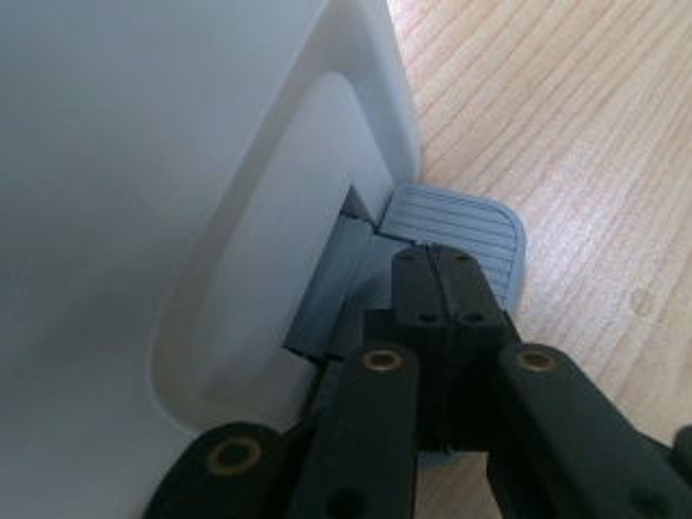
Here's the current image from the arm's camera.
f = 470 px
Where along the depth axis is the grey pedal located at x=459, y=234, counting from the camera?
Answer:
4.7 inches
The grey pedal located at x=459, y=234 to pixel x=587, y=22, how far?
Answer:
3.5 inches
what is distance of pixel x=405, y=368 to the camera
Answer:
2.6 inches
